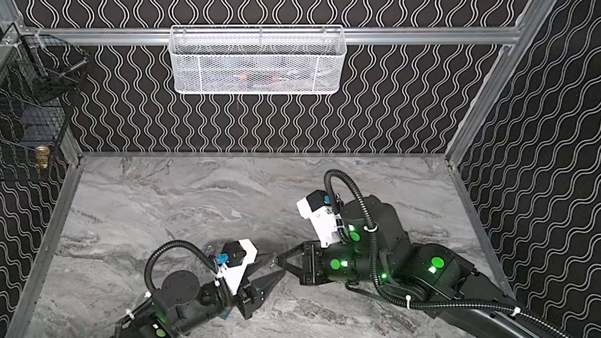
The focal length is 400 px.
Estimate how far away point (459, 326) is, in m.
0.48
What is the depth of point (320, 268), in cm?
60.5
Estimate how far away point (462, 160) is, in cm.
123.2
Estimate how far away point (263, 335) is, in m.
0.88
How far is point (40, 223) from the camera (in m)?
1.08
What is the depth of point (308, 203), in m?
0.64
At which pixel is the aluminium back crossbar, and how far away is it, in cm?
(30, 34), 92.2 cm
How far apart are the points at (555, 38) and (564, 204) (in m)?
0.36
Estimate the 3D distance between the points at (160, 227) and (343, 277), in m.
0.60
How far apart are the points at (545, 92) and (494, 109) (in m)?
0.19
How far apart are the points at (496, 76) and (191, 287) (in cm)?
94.5
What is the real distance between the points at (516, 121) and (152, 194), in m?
0.96
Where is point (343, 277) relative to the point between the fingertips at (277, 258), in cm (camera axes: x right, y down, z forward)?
8.9, 1.3, -10.2
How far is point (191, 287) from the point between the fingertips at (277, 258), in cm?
17.2
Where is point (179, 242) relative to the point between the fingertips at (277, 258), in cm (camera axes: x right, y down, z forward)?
-14.8, -4.3, -13.6
